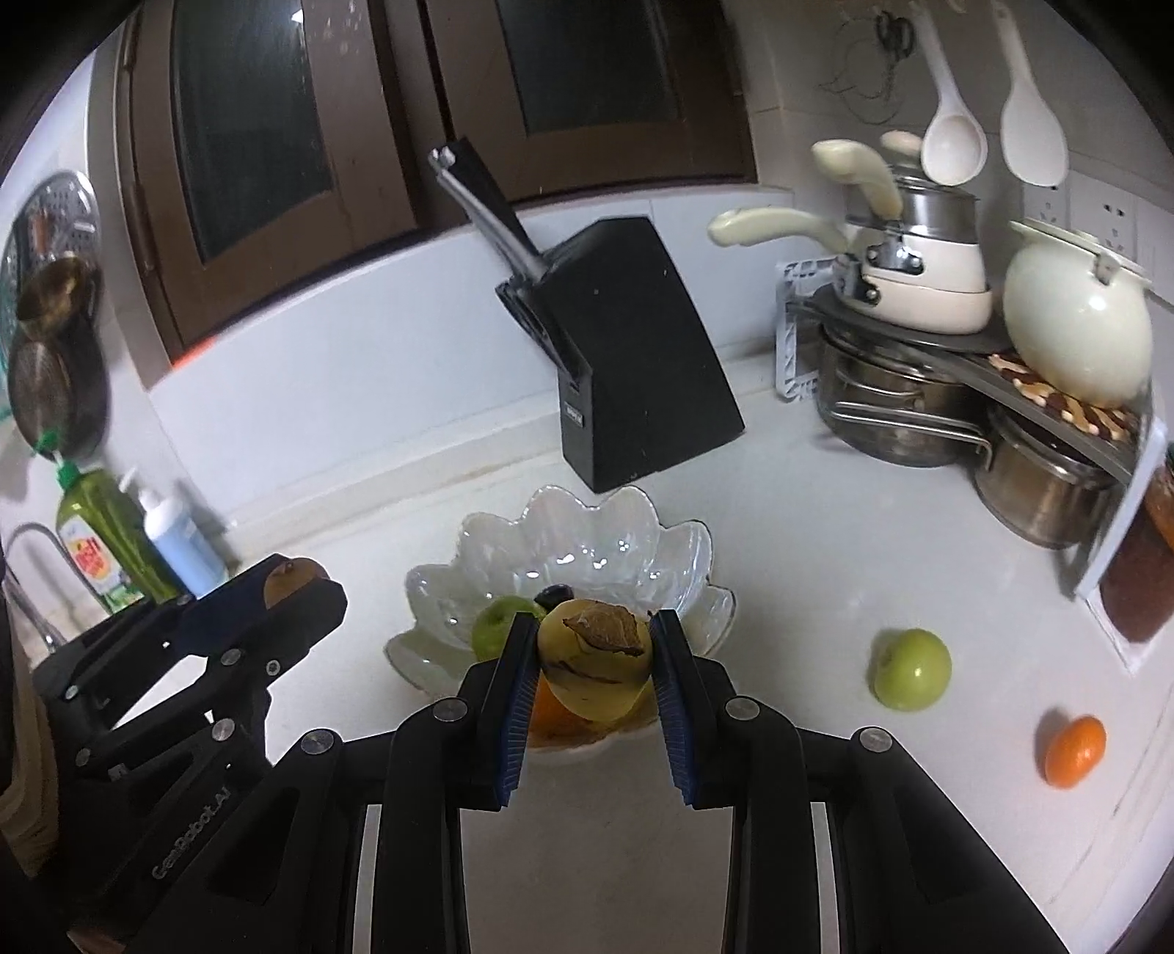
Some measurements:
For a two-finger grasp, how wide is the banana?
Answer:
~2.8 cm
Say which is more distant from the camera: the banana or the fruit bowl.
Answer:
the fruit bowl
